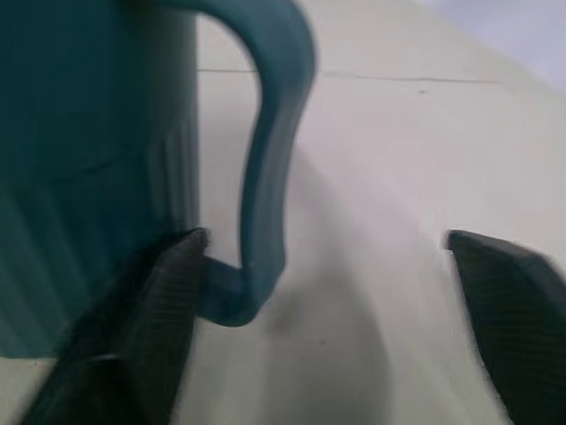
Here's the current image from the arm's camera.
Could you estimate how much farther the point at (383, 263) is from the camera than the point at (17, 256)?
64 mm
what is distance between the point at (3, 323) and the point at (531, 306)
109 mm
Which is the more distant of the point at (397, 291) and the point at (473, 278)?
The point at (397, 291)
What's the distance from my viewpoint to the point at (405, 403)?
102 mm
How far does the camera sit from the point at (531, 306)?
67 mm
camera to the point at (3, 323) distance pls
88 mm
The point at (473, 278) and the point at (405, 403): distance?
41 mm
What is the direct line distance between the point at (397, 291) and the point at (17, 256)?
106 mm
